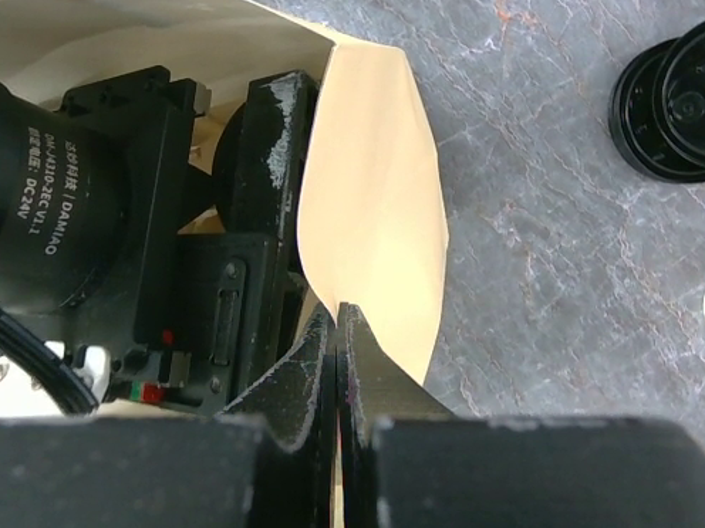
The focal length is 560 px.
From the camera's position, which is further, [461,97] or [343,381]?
[461,97]

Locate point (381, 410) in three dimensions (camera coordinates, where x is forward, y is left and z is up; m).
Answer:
(0.083, -0.004, -0.021)

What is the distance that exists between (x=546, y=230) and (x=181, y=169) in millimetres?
293

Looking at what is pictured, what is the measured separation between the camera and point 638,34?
1.182 ft

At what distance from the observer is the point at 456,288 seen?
0.40m

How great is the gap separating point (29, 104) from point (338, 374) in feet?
0.34

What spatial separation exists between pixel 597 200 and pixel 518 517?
387mm

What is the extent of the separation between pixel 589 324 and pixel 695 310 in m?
0.07

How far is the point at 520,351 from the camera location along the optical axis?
0.40m

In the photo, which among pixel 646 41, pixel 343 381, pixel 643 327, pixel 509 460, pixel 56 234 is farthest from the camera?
pixel 643 327

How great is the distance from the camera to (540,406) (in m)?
0.41

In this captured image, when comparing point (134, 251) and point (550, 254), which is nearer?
point (134, 251)

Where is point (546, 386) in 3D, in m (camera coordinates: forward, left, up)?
(0.404, -0.139, -0.088)

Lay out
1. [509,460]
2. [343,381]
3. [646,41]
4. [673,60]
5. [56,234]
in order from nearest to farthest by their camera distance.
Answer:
[509,460] < [343,381] < [56,234] < [673,60] < [646,41]

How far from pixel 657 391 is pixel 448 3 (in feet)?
1.01

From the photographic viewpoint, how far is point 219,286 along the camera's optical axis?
6.03 inches

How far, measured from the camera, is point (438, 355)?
40.5cm

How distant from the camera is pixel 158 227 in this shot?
0.490 ft

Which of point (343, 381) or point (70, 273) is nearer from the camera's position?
point (343, 381)

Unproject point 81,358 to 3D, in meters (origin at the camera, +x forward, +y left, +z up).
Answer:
(0.150, 0.073, -0.026)

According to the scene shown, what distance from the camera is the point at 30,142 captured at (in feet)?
0.42

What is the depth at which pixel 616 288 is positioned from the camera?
15.33 inches

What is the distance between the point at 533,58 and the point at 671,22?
0.09 meters
